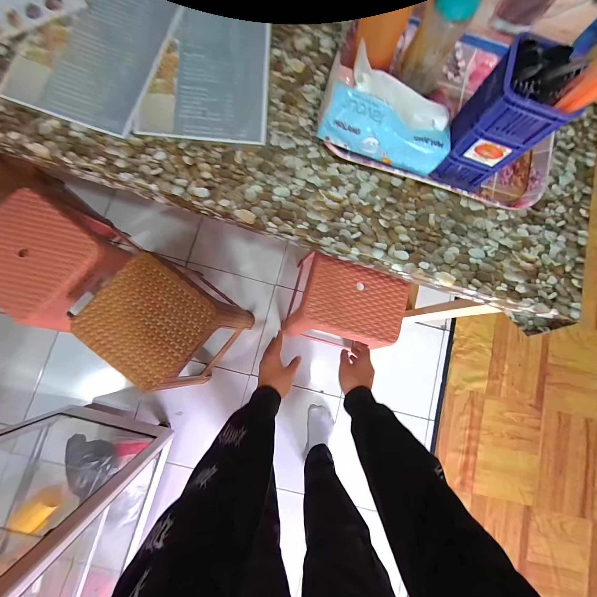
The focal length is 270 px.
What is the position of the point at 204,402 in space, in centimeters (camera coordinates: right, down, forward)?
(-39.6, 44.0, 114.3)

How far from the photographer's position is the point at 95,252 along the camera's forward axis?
72.6 centimetres

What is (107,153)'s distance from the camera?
448 millimetres

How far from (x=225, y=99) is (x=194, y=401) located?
1.070 meters

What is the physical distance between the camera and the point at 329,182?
46.9cm

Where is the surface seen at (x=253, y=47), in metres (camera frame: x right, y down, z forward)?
(-0.081, -0.453, 0.489)

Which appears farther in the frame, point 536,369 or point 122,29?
point 536,369

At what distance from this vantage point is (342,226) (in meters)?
0.462

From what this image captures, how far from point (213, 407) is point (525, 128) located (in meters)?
1.234

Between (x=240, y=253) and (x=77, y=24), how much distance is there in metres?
0.819

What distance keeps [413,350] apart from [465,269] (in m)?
0.899

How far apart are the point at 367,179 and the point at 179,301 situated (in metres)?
0.547

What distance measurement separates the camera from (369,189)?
1.551 ft

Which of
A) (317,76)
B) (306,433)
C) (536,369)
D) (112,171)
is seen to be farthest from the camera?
(536,369)

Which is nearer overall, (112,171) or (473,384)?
(112,171)

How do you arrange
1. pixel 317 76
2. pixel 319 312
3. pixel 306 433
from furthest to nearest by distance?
pixel 306 433
pixel 319 312
pixel 317 76

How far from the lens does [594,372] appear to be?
4.278 ft

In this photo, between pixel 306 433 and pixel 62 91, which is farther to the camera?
pixel 306 433

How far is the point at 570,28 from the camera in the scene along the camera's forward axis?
2.461 ft

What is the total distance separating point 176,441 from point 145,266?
775 millimetres

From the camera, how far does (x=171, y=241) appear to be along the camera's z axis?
1.179 metres

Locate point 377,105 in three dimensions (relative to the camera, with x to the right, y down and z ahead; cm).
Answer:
(11.9, -28.8, 40.6)

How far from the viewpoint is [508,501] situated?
117.5 cm
